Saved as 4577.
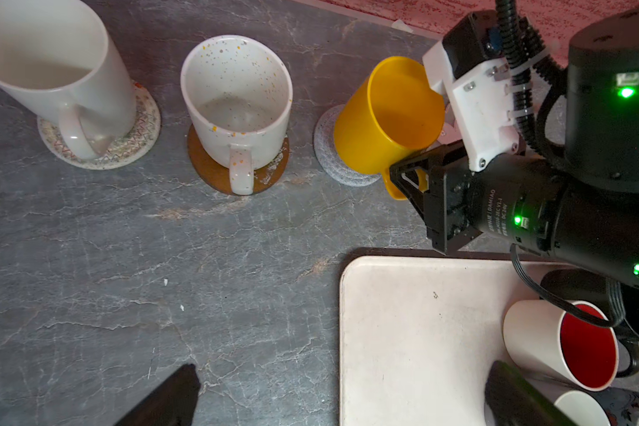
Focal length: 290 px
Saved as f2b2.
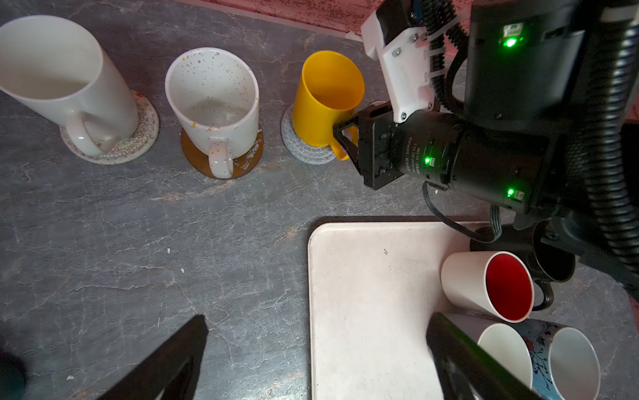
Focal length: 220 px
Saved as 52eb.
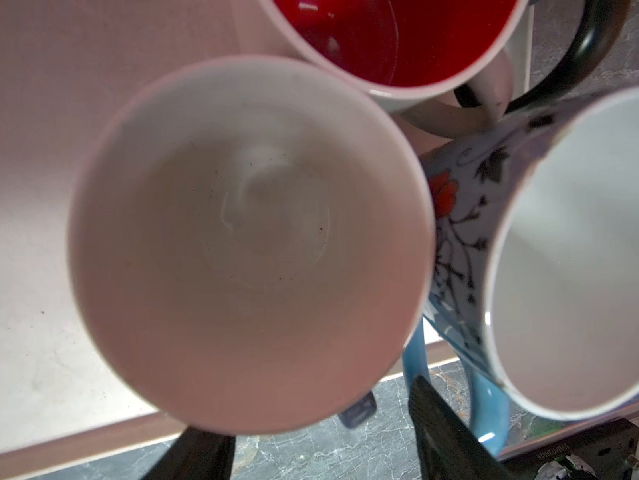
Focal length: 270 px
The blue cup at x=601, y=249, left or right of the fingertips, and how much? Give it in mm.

right 98 mm

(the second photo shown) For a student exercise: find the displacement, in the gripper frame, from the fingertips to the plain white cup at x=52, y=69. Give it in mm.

left 274 mm, up 94 mm, forward 202 mm

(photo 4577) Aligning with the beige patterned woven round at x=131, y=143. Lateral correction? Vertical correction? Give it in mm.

left 220 mm, up 10 mm

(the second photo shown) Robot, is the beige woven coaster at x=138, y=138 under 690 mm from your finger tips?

yes

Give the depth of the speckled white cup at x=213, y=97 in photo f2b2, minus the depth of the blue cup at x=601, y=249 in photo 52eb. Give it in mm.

207 mm

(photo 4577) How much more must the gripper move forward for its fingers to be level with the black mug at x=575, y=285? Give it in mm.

228 mm

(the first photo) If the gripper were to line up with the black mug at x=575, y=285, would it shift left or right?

right

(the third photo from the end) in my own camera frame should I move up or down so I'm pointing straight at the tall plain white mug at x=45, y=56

up

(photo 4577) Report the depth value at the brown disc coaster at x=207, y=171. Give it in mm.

316 mm

